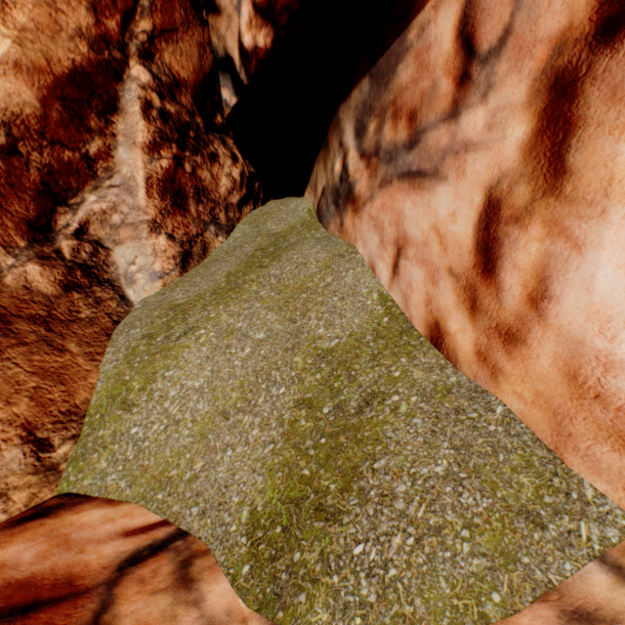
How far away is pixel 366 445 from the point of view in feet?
10.5

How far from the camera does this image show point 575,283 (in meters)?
2.28

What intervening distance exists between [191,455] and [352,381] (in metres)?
2.18

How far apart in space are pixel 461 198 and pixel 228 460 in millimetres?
3882

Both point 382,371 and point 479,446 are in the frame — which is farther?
point 382,371

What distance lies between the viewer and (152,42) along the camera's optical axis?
511 centimetres

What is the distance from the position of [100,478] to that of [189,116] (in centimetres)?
635

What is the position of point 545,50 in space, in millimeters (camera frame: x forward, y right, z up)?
(2289, 1706, 1921)

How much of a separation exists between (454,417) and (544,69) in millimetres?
2937

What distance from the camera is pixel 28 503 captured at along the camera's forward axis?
11.8 feet

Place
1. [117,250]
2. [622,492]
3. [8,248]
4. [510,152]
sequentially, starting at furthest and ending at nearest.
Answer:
[117,250]
[8,248]
[510,152]
[622,492]

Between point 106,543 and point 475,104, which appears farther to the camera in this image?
point 106,543

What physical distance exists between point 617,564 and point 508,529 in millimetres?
595

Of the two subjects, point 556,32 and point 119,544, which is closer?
point 556,32

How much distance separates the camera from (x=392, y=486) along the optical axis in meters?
2.78

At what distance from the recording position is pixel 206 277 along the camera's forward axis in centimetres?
630

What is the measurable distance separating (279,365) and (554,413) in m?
3.01

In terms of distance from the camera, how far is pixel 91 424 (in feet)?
14.2

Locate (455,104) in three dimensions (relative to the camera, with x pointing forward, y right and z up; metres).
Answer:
(3.13, 1.43, 2.08)

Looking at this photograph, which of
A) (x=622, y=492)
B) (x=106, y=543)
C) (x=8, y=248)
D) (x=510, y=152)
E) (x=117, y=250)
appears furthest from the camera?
(x=117, y=250)

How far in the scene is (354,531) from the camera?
2.60 metres

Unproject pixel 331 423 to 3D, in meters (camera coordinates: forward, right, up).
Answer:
(3.58, 0.22, -1.27)

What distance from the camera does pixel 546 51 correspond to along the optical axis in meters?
2.28
